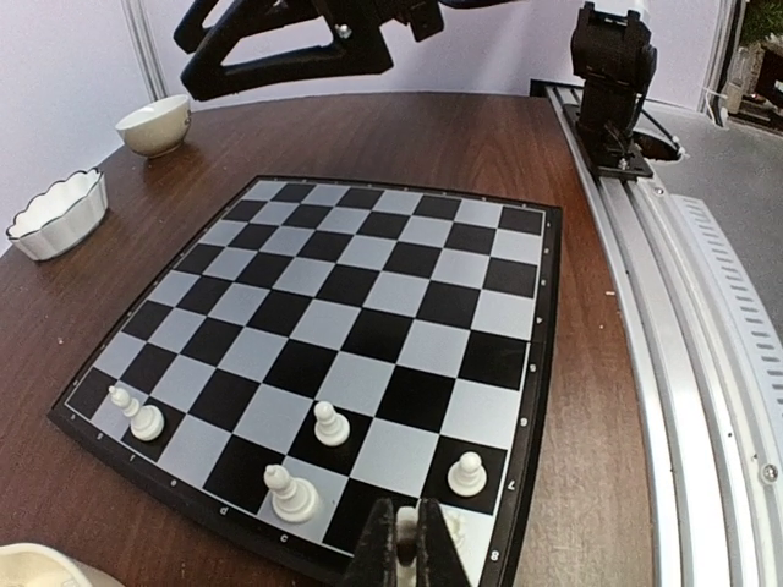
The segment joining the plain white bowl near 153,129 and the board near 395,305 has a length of 0.453 m.
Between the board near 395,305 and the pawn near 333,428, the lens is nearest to the pawn.
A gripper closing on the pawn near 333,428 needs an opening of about 0.015 m.
